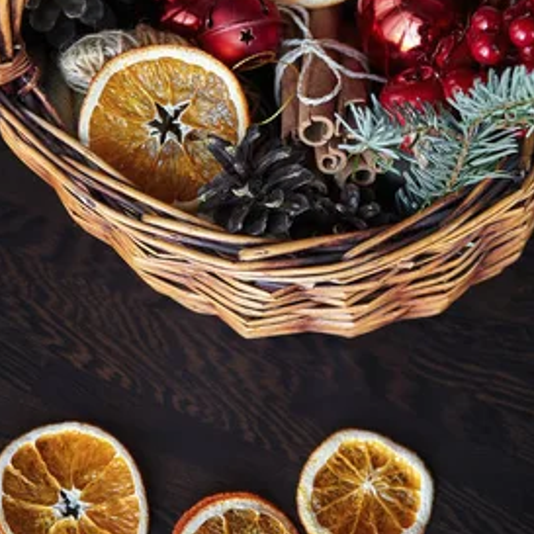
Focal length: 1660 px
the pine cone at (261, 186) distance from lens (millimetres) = 616
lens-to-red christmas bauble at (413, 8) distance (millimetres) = 628
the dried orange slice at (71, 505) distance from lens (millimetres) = 648
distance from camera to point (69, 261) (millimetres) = 691
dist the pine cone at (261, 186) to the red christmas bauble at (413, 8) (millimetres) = 89
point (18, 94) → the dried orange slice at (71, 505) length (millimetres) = 162
